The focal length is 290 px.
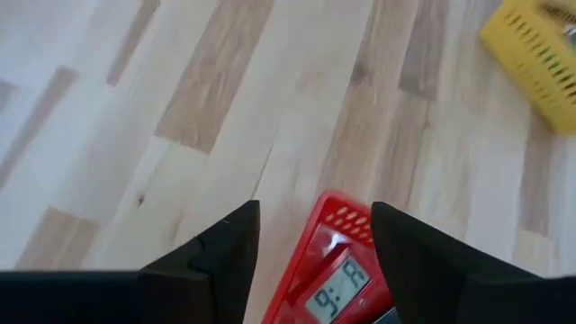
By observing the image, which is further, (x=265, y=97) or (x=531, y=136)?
(x=531, y=136)

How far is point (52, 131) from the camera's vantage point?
8.46 inches

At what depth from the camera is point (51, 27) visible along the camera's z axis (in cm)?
23.1

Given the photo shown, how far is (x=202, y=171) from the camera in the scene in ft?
0.733

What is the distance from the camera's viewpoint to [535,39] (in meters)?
0.241

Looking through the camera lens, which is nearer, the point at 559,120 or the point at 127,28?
the point at 127,28

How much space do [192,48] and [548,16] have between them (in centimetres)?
31.2

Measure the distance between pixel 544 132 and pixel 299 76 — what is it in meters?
0.238

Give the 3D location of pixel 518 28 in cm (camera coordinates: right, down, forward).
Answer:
(19.5, -11.6, 24.7)

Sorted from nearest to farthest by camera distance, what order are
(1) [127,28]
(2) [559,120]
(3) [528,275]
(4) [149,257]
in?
1. (3) [528,275]
2. (4) [149,257]
3. (1) [127,28]
4. (2) [559,120]

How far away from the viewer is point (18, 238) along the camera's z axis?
197mm

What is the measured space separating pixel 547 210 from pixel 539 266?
0.051 metres

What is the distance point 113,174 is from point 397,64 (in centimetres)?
25.5

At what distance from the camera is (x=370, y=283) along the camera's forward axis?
0.696ft

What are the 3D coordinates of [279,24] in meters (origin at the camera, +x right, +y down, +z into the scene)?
(-0.009, -0.125, 0.260)

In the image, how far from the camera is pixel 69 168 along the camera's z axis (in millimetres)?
211

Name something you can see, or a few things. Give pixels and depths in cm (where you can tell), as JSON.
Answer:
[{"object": "small digital display", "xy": [337, 292], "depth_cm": 20.4}, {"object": "red basket", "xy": [304, 246]}]

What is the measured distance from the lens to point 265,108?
24.1 cm
